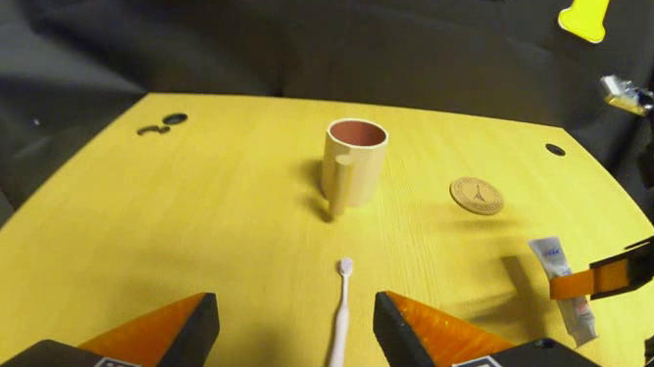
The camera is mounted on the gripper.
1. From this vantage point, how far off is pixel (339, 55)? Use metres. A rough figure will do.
Its depth is about 0.57 m.
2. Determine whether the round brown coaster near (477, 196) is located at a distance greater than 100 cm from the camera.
No
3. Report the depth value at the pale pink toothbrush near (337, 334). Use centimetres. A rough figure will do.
Around 26 cm.
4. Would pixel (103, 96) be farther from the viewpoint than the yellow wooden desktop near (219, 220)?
Yes
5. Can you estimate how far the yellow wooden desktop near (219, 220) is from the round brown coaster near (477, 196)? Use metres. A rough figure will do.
Roughly 0.37 m in a straight line.
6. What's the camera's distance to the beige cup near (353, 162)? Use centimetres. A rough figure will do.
36 cm.
